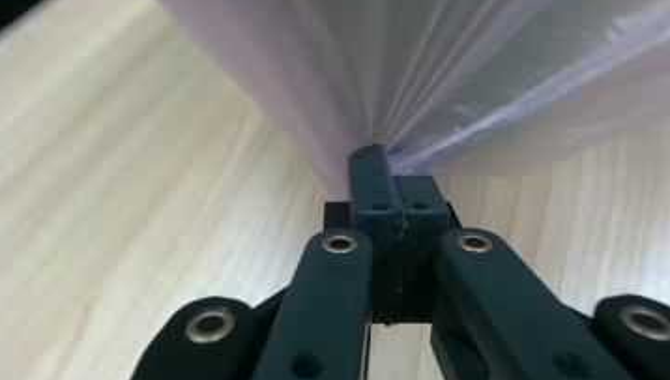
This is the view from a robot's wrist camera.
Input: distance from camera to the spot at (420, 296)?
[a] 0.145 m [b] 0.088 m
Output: b
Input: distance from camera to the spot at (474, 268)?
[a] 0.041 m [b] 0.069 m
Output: b
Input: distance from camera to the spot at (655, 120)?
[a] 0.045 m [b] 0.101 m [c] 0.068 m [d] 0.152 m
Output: d
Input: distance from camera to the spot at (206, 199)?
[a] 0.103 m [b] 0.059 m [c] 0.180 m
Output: c
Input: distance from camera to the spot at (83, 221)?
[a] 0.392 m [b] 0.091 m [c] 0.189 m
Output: c
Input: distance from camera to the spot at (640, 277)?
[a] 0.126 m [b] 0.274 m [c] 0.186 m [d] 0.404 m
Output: a
